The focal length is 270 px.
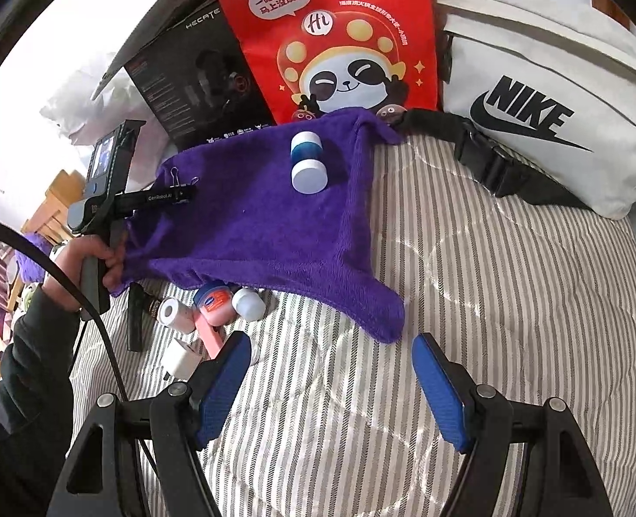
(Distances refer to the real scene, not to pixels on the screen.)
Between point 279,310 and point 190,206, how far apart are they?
0.729 ft

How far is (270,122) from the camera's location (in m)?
0.36

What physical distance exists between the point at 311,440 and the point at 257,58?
1.309 feet

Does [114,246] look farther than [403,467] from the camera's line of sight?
Yes

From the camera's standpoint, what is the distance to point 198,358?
213 mm

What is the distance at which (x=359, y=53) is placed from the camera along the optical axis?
237 millimetres

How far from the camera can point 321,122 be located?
0.967 ft

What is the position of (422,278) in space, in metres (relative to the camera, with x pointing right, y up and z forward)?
(0.082, -0.015, 0.199)

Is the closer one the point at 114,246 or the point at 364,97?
the point at 114,246

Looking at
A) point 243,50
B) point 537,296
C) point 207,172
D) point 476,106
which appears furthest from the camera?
point 207,172

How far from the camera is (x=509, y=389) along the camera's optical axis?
0.439 feet

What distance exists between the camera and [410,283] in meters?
0.20

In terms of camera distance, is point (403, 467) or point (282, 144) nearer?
point (403, 467)

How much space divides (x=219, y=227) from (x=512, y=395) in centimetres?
32.4

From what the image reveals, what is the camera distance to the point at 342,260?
0.18 metres

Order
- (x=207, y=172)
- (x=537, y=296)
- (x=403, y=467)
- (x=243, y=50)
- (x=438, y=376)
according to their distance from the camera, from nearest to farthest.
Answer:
(x=438, y=376)
(x=403, y=467)
(x=537, y=296)
(x=243, y=50)
(x=207, y=172)

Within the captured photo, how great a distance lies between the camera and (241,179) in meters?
0.33

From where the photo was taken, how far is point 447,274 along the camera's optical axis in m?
0.19

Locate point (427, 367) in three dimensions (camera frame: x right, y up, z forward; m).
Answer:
(0.042, -0.042, 0.092)

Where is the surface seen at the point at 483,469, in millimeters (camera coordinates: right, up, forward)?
(38, -49, 39)

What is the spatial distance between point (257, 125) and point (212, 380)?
38.7 centimetres

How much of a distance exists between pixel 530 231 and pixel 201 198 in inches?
15.36

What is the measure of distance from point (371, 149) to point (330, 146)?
0.05 m
